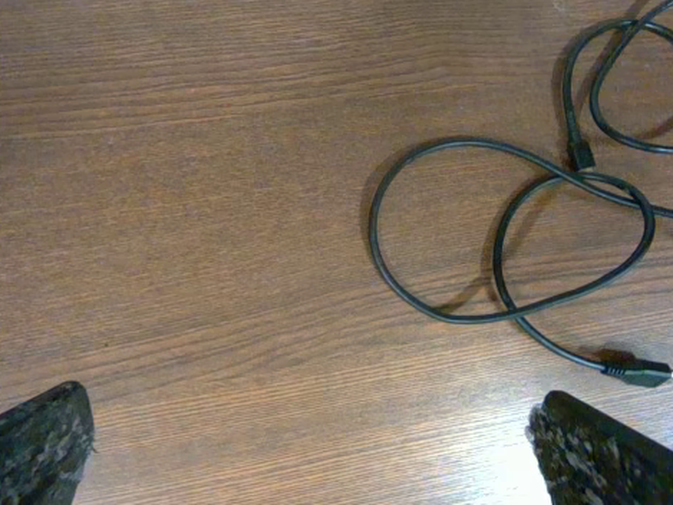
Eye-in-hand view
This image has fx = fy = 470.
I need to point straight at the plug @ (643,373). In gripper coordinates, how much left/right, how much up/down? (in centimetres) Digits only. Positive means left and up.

(-22.1, -14.6)

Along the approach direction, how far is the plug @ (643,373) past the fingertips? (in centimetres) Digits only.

17.8

